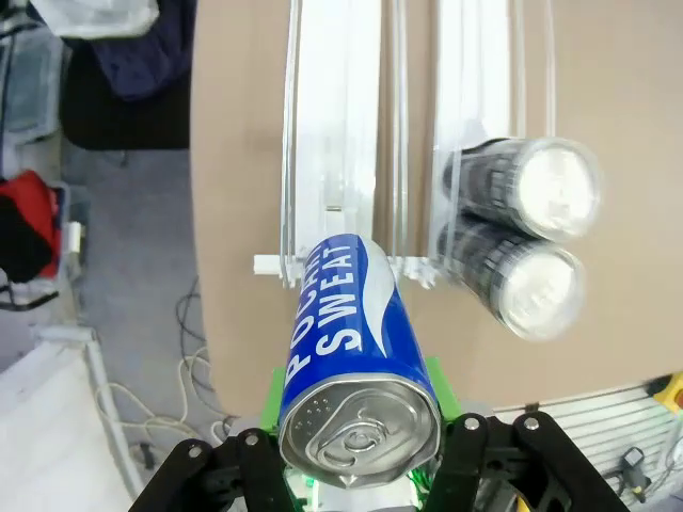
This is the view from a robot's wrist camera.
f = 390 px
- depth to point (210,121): 305 millimetres
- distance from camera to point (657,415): 569 millimetres
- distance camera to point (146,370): 1343 millimetres
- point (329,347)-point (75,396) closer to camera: point (329,347)
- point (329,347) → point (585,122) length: 347 millimetres
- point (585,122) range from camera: 308 millimetres
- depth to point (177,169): 1182 millimetres
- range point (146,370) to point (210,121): 1339 millimetres
